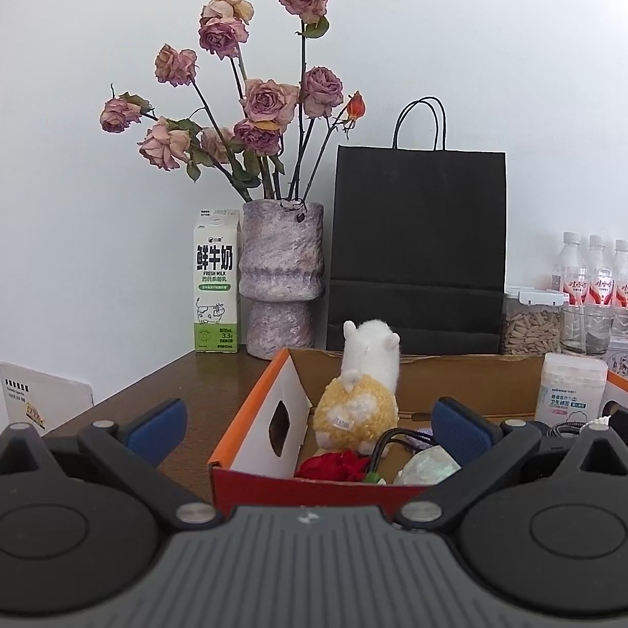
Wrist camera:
**Would it be false to say the white lid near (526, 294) is to the right of the plush alpaca from the camera's view?**
no

**If the white lid were put where the plush alpaca is and the plush alpaca where the white lid is, would the plush alpaca be moving away from the camera?**
yes

**If this shot were displayed mirrored, like a selfie preview, is the plush alpaca on the right or left of the white lid?**
right

**Would the white lid need a longer hook than the plush alpaca to pull it in to the camera?**
yes

